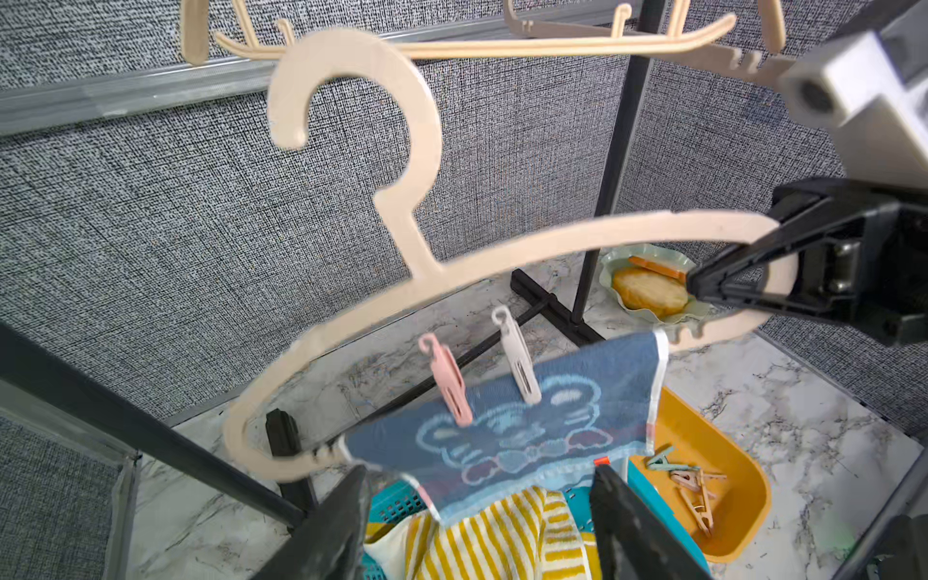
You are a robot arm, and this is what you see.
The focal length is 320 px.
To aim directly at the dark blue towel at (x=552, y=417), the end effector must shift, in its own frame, down.
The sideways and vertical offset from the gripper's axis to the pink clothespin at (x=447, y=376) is 2 centimetres to the left and 6 centimetres down.
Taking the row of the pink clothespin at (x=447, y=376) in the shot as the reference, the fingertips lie below it.
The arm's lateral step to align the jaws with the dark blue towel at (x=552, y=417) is 6 centimetres to the right.
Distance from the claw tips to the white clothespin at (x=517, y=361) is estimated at 13 centimetres.
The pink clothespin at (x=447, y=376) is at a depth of 22 centimetres.
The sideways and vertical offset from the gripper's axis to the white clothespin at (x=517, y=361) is 3 centimetres to the right and 5 centimetres down.
